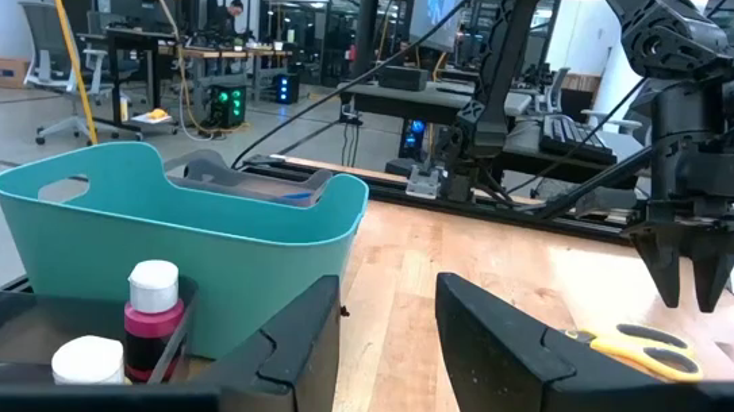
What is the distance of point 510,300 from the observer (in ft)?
1.596

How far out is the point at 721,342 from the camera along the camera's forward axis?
46.4cm

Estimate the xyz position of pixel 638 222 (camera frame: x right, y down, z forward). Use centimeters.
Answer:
(24.5, 1.5, 40.6)

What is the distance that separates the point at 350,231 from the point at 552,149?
814mm

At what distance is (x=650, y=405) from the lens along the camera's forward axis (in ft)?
0.136

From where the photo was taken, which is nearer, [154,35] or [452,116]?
[452,116]

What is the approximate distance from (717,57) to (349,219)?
0.345m

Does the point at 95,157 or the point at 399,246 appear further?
the point at 399,246

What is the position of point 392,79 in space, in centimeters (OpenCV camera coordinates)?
(6.4, -32.4, 112.7)

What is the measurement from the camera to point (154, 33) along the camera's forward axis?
11.433 feet

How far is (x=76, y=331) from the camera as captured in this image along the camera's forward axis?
0.310 metres

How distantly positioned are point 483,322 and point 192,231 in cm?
23.3

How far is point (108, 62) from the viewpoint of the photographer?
345.8cm

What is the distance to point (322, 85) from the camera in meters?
5.053

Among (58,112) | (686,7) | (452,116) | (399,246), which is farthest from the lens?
(58,112)

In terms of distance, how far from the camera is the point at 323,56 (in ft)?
16.138

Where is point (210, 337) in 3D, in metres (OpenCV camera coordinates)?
(-0.115, 0.096, 0.315)

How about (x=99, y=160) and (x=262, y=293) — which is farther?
(x=99, y=160)

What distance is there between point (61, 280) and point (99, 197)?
131 mm

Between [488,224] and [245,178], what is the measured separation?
37.9cm

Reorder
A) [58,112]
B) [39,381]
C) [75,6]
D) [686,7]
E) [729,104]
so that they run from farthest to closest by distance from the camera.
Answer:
[58,112], [75,6], [686,7], [729,104], [39,381]

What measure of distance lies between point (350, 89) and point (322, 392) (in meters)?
1.092

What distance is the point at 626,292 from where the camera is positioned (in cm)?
54.3
